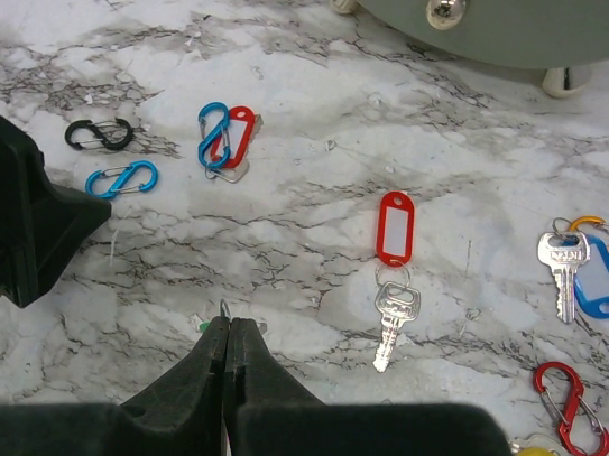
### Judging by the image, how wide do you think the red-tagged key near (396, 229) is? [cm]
I'd put it at 2.2 centimetres.

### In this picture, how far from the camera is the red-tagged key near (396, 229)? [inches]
Depth: 10.5 inches.

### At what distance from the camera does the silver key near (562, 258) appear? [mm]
Looks like 250 millimetres.

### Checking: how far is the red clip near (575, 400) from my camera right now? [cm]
Roughly 22.9 centimetres.

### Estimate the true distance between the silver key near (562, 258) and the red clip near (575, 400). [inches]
roughly 3.1 inches

